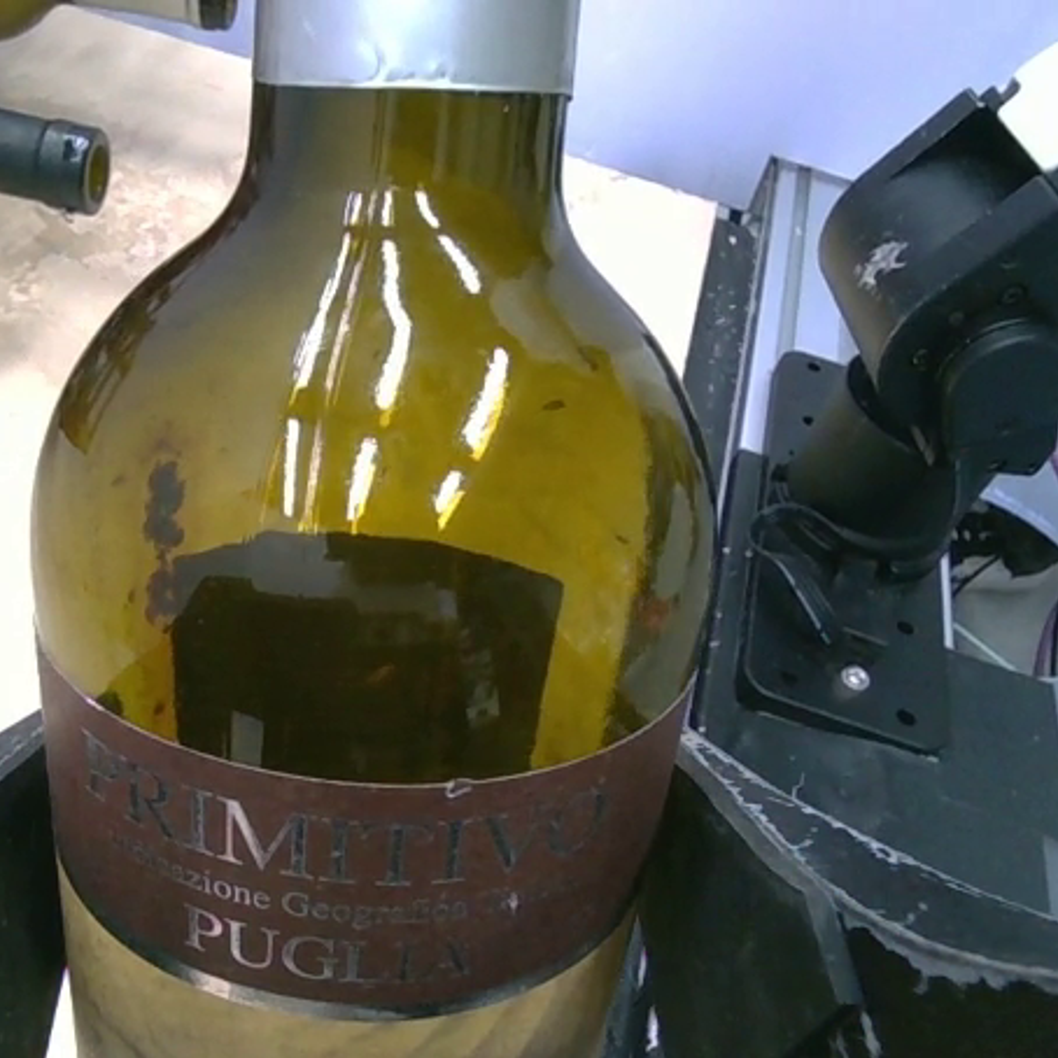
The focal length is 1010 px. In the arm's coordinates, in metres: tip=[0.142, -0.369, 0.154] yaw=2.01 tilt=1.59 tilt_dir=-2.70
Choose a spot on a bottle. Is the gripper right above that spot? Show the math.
Bottle: pixel (376, 525)
Spot straight below the gripper: (364, 729)
Gap right in the picture ≈ -0.004 m
Gap up in the picture ≈ -0.023 m (measured in the arm's xy plane; from this camera angle, the point appears above the landing spot)
Picture right, in the arm's axes = (cos(yaw), sin(yaw)) = (cos(2.01), sin(2.01)) = (-0.425, 0.905)
Picture up, in the arm's axes = (-sin(yaw), cos(yaw)) = (-0.905, -0.425)
Move = gap right * picture right + gap up * picture up = -0.004 * (-0.425, 0.905) + (-0.023) * (-0.905, -0.425) = (0.023, 0.006) m
Target = tip + move = (0.142, -0.369) + (0.023, 0.006) = (0.165, -0.363) m
Length of the move = sqrt(0.023^2 + 0.006^2) = 0.024 m
Lined up (within 0.02 m)? 0.024 >= 0.02, so no
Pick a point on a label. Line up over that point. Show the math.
Label: pixel (336, 898)
Spot straight below the gripper: (364, 729)
Gap right in the picture ≈ -0.005 m
Gap up in the picture ≈ -0.043 m
Picture right, in the arm's axes = (cos(yaw), sin(yaw)) = (cos(2.01), sin(2.01)) = (-0.425, 0.905)
Picture up, in the arm's axes = (-sin(yaw), cos(yaw)) = (-0.905, -0.425)
Move = gap right * picture right + gap up * picture up = -0.005 * (-0.425, 0.905) + (-0.043) * (-0.905, -0.425) = (0.041, 0.014) m
Target = tip + move = (0.142, -0.369) + (0.041, 0.014) = (0.183, -0.355) m
Length of the move = sqrt(0.041^2 + 0.014^2) = 0.043 m
Lined up to begin with (within 0.02 m)? 0.043 >= 0.02, so no
